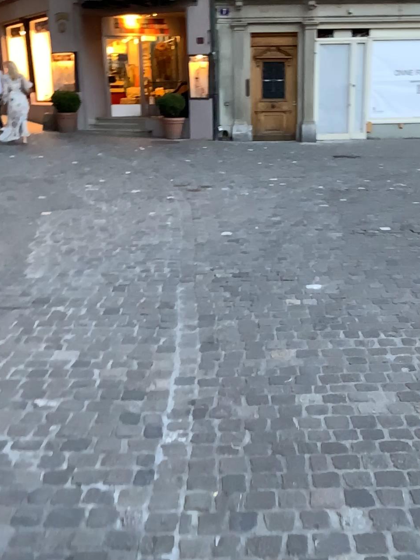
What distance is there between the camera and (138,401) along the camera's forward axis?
9.68ft

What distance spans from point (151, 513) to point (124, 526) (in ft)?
0.30

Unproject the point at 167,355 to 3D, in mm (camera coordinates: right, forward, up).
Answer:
(-202, 3413, -360)

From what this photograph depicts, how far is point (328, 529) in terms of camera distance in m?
2.08

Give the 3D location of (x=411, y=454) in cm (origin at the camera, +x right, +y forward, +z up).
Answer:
(70, 246, -60)

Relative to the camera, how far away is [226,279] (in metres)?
4.55

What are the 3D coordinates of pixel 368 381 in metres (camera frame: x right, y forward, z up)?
(0.68, 3.03, -0.44)

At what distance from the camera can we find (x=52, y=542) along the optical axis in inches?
82.4

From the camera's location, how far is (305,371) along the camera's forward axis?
3.17 meters

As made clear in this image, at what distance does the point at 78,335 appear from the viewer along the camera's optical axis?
12.0ft

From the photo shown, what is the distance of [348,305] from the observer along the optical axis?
401cm

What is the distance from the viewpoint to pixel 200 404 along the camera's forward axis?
9.54 feet

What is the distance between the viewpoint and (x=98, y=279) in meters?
4.58

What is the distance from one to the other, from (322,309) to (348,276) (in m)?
0.64
